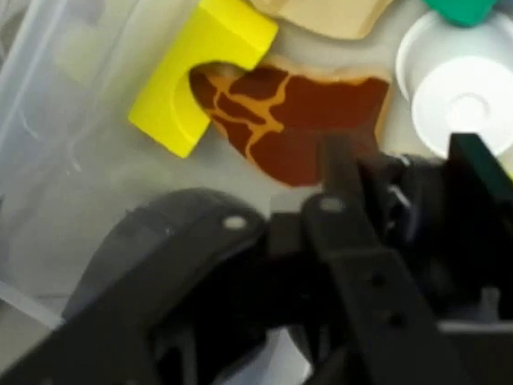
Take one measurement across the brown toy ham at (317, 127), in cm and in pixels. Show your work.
Actual size ≈ 7.0 cm
Opposite edges: (205, 110), (378, 137)
Apparent size = √((378 - 205)² + (137 - 110)²) = 175 px
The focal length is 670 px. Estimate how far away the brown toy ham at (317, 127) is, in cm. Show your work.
Depth = focal length · actual size / apparent size = 670 · 7.0 / 175 = 26.8 cm
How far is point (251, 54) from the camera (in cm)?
24.4
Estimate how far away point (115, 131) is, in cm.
31.9
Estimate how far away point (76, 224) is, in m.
0.351
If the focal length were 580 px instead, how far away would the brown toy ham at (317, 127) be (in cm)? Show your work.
Depth = focal length · actual size / apparent size = 580 · 7.0 / 175 = 23.2 cm
